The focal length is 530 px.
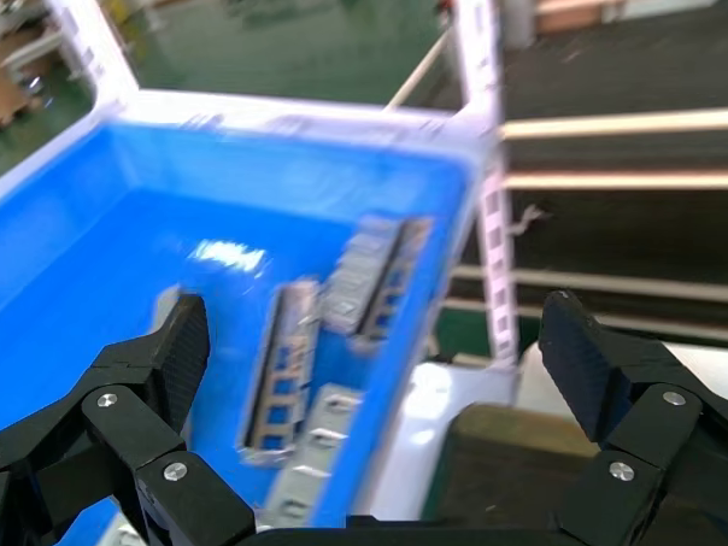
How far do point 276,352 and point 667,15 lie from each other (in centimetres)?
150.0

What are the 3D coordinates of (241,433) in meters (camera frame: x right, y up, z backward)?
(-0.073, -0.095, -0.306)

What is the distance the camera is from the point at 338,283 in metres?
0.390

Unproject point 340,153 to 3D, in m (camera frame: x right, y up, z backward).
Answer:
(-0.020, 0.097, -0.427)

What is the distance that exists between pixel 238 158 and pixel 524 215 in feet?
3.738

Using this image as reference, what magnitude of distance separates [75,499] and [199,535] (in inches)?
1.73

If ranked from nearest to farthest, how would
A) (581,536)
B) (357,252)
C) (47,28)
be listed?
1. (581,536)
2. (357,252)
3. (47,28)

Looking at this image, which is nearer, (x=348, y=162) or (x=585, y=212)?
(x=348, y=162)

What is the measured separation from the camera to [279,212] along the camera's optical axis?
485 mm

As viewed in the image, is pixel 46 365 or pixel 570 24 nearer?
pixel 46 365

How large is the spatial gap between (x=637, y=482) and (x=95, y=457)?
9.7 centimetres

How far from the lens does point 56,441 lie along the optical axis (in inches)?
3.83

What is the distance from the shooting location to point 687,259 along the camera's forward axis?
127.1 cm

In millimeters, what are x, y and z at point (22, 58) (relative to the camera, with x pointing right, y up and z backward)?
(-2650, 1665, -3954)

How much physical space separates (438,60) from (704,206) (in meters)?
0.814

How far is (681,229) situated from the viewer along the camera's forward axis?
134.5cm

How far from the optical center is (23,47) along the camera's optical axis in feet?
13.065

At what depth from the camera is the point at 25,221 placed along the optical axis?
446 millimetres

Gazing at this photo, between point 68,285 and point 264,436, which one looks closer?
point 264,436

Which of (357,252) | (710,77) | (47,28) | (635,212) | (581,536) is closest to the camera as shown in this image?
(581,536)

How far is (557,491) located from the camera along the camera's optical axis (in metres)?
0.513

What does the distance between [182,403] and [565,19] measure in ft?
5.599

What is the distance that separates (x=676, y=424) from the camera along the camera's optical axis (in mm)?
97
